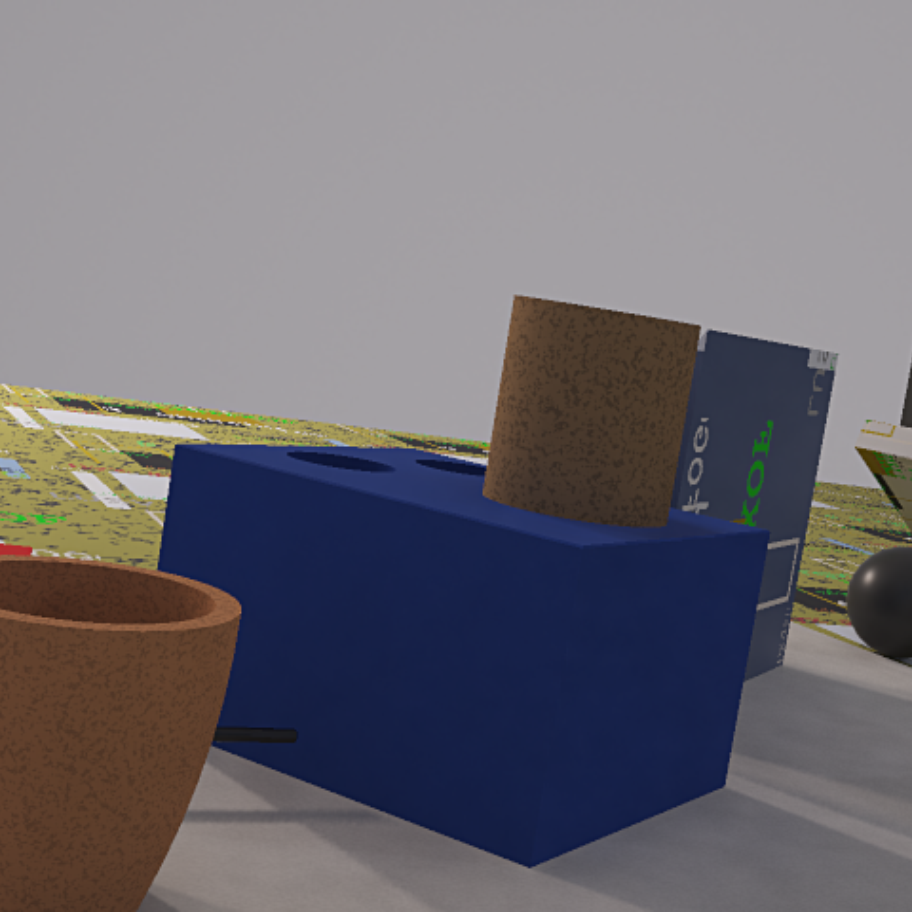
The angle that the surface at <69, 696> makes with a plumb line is 4 degrees.
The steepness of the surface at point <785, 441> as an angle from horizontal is 90 degrees.
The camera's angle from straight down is 84 degrees.
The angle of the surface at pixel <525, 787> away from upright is 0 degrees.
